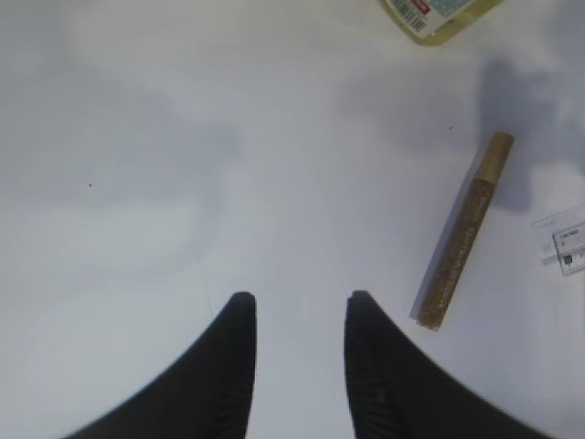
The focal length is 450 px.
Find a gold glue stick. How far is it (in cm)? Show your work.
Position in the image: (465, 233)
Edge pixels: (426, 326), (504, 134)
Span in the image = √((504 − 426)² + (326 − 134)²) = 207 px
Physical span ≈ 12.9 cm
Distance from the camera = focal length × physical span ÷ span in the image = 450 × 12.9 ÷ 207 = 28.0 cm
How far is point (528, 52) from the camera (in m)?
0.29
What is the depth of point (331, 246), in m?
0.28
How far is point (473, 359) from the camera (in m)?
0.29
